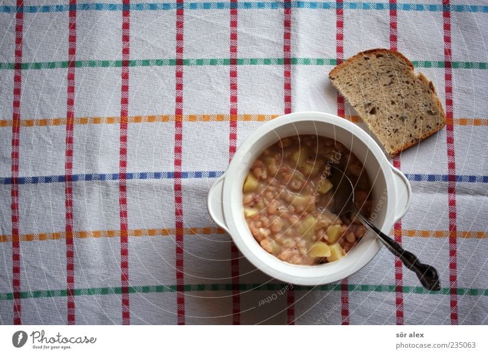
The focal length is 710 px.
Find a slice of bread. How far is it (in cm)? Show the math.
Position in the image: (390, 97)
Endpoints: (348, 60), (431, 134)
Apparent span = √((431 − 348)² + (134 − 60)²) = 111 px
True span ≈ 11.2 cm
Depth = focal length × true span / apparent span = 710 × 11.2 / 111 = 71.6 cm
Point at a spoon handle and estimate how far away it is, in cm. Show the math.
Position in the image: (405, 257)
Endpoints: (352, 205), (440, 288)
Apparent span = √((440 − 352)² + (288 − 205)²) = 121 px
True span ≈ 10.6 cm
Depth = focal length × true span / apparent span = 710 × 10.6 / 121 = 62.2 cm
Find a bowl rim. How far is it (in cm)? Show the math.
Position in the image: (274, 261)
Endpoints: (287, 282), (327, 113)
Apparent span = √((327 − 287)² + (282 − 113)²) = 174 px
True span ≈ 15.5 cm
Depth = focal length × true span / apparent span = 710 × 15.5 / 174 = 63.2 cm
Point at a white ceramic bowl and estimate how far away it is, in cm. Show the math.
Position in the image: (354, 141)
Endpoints: (209, 207), (409, 183)
Apparent span = √((409 − 209)² + (207 − 183)²) = 201 px
True span ≈ 18.1 cm
Depth = focal length × true span / apparent span = 710 × 18.1 / 201 = 63.9 cm
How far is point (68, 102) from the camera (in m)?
0.726
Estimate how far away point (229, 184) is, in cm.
64.0
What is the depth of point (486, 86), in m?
0.720
